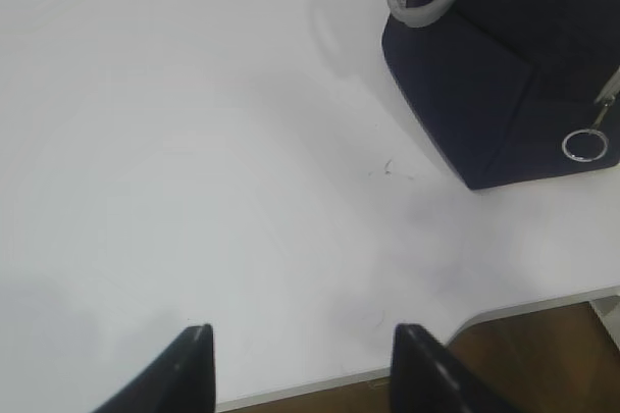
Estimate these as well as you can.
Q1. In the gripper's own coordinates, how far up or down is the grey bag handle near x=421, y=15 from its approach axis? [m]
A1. 0.086 m up

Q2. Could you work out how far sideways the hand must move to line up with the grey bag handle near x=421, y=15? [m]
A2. 0.098 m to the right

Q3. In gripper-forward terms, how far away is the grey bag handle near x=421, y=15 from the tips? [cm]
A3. 34.0 cm

